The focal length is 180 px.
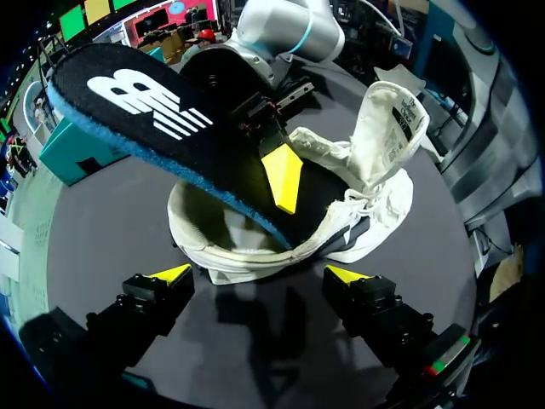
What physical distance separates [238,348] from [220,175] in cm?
18.6

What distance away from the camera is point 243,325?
163mm

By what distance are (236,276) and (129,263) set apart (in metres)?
0.163

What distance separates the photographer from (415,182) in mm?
247

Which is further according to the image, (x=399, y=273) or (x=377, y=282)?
(x=399, y=273)

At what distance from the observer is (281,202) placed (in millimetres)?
104

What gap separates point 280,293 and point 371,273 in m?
0.116

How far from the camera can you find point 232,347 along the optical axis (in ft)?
0.490

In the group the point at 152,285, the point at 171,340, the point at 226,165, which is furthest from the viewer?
the point at 171,340

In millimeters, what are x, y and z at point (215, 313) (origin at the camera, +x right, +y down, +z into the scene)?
(-56, 121, 169)

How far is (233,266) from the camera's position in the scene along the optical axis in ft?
0.395

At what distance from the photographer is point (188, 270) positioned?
10.1 centimetres

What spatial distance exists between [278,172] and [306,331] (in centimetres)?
17.1

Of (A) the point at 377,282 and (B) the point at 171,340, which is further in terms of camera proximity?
(B) the point at 171,340

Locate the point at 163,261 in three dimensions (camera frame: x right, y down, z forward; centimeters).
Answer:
(-13.0, 7.2, 19.4)

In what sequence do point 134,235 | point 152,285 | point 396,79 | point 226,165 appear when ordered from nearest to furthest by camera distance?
1. point 152,285
2. point 226,165
3. point 134,235
4. point 396,79

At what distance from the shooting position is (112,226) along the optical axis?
0.698 ft

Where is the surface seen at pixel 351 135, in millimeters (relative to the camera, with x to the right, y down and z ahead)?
(159, -129, 294)

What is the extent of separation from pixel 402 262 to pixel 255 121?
0.252 metres

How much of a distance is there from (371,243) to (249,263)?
141mm

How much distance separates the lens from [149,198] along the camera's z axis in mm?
235

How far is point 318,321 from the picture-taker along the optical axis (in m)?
0.164
